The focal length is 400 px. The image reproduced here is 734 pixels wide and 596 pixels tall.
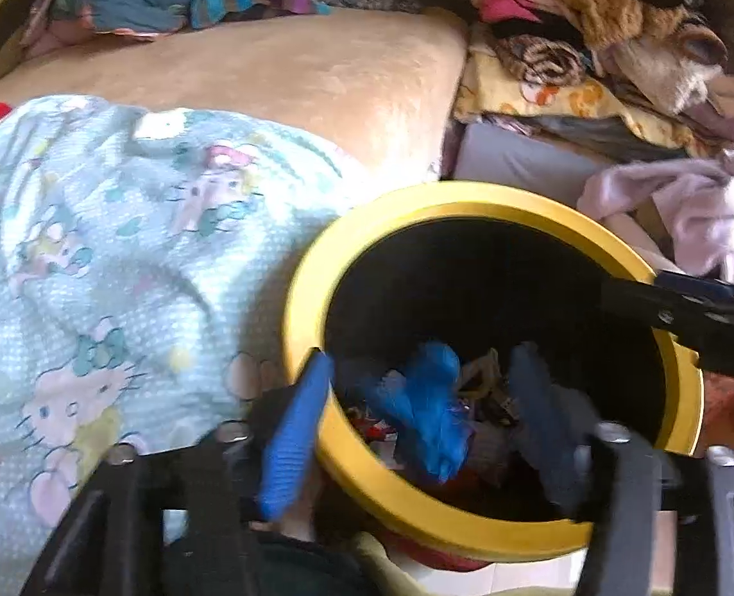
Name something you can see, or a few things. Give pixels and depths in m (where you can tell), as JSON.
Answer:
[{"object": "yellow-rimmed black bin", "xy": [468, 197], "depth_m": 0.296}, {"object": "cartoon-print blanket", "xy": [64, 252]}]

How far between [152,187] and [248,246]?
130mm

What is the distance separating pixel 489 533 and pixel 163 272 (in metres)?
0.236

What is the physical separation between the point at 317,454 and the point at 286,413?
0.290ft

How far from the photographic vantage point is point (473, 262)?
325mm

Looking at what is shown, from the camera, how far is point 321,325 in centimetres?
22.3

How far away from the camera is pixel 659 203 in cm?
54.6

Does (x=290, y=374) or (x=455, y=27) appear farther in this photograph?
(x=455, y=27)

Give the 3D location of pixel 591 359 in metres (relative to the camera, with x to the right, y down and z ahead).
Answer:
(0.185, 0.055, 0.290)

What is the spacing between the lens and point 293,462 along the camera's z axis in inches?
3.39

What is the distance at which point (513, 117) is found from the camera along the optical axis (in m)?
0.858

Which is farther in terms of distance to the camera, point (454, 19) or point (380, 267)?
point (454, 19)

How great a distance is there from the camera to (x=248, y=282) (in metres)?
0.249

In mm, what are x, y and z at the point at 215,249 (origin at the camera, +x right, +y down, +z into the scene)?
(-102, -31, 250)

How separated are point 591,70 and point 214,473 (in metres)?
1.046

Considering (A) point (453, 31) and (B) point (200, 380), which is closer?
(B) point (200, 380)

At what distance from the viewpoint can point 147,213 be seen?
0.285m

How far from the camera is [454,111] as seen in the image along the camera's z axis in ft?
2.888
